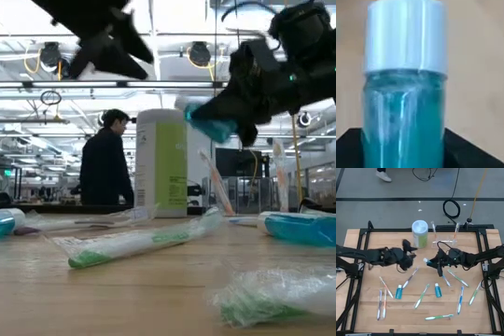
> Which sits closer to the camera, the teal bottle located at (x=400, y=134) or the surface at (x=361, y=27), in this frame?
The teal bottle located at (x=400, y=134).
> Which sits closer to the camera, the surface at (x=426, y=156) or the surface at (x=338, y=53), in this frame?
The surface at (x=426, y=156).
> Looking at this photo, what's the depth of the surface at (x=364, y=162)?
About 84 millimeters.
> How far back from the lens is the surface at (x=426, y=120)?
About 85 millimeters.
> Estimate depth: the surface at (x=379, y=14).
About 92 millimeters.
